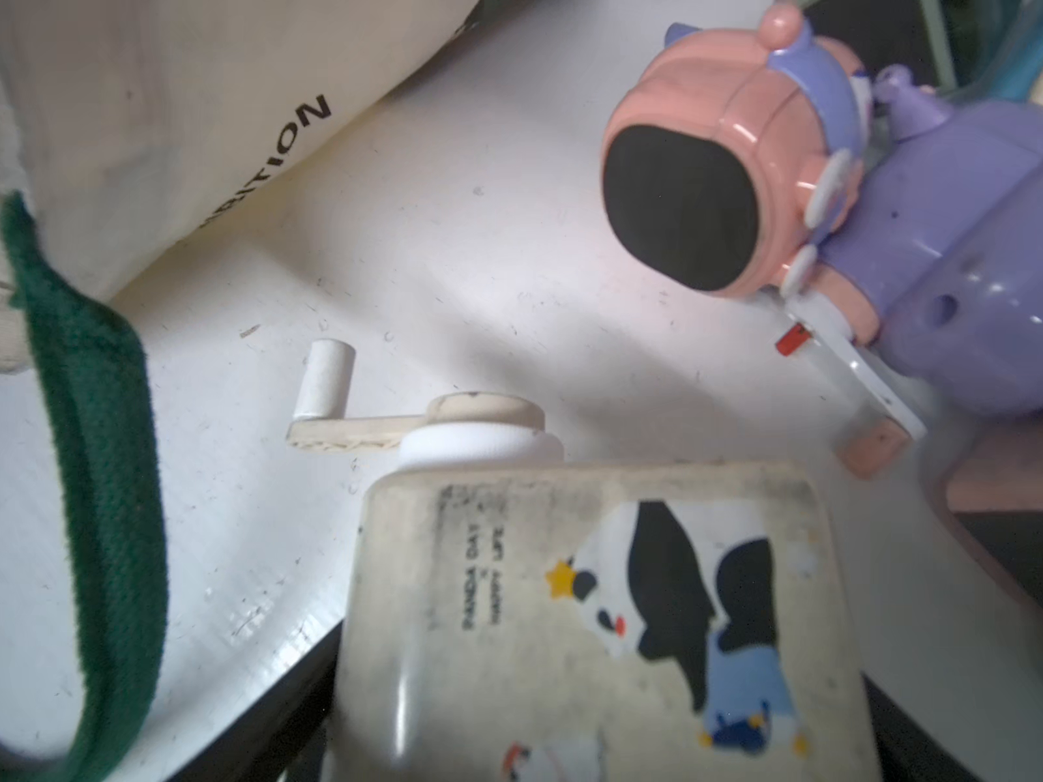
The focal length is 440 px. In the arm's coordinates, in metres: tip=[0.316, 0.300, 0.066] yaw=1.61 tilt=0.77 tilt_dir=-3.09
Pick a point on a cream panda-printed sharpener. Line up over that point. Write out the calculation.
Cream panda-printed sharpener: pixel (596, 610)
Going straight down, the gripper lands at: (577, 637)
Offset right in the image ~ 0.003 m
Offset up in the image ~ 0.010 m
Image right, in the arm's axes = (cos(yaw), sin(yaw)) = (cos(1.61), sin(1.61)) = (-0.039, 0.999)
Image up, in the arm's axes = (-sin(yaw), cos(yaw)) = (-0.999, -0.039)
Move = offset right * image right + offset up * image up = 0.003 * (-0.039, 0.999) + 0.010 * (-0.999, -0.039) = (-0.010, 0.003) m
New position = tip + move = (0.316, 0.300) + (-0.010, 0.003) = (0.306, 0.303) m
Distance to move = sqrt((-0.010)**2 + 0.003**2) = 0.010 m
Lined up before the move (within 0.02 m)? 0.010 < 0.02, so yes
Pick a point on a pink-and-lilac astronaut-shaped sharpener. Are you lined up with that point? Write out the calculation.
Pink-and-lilac astronaut-shaped sharpener: pixel (935, 259)
Going straight down, the gripper lands at: (577, 637)
Offset right in the image ~ 0.098 m
Offset up in the image ~ 0.087 m
Image right, in the arm's axes = (cos(yaw), sin(yaw)) = (cos(1.61), sin(1.61)) = (-0.039, 0.999)
Image up, in the arm's axes = (-sin(yaw), cos(yaw)) = (-0.999, -0.039)
Move = offset right * image right + offset up * image up = 0.098 * (-0.039, 0.999) + 0.087 * (-0.999, -0.039) = (-0.091, 0.095) m
New position = tip + move = (0.316, 0.300) + (-0.091, 0.095) = (0.225, 0.395) m
Distance to move = sqrt((-0.091)**2 + 0.095**2) = 0.132 m
Lined up (within 0.02 m)? 0.132 >= 0.02, so no
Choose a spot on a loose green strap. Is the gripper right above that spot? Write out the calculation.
Loose green strap: pixel (100, 474)
Going straight down, the gripper lands at: (577, 637)
Offset right in the image ~ -0.113 m
Offset up in the image ~ 0.031 m
Image right, in the arm's axes = (cos(yaw), sin(yaw)) = (cos(1.61), sin(1.61)) = (-0.039, 0.999)
Image up, in the arm's axes = (-sin(yaw), cos(yaw)) = (-0.999, -0.039)
Move = offset right * image right + offset up * image up = -0.113 * (-0.039, 0.999) + 0.031 * (-0.999, -0.039) = (-0.027, -0.114) m
New position = tip + move = (0.316, 0.300) + (-0.027, -0.114) = (0.289, 0.186) m
Distance to move = sqrt((-0.027)**2 + (-0.114)**2) = 0.117 m
Lined up (within 0.02 m)? 0.117 >= 0.02, so no
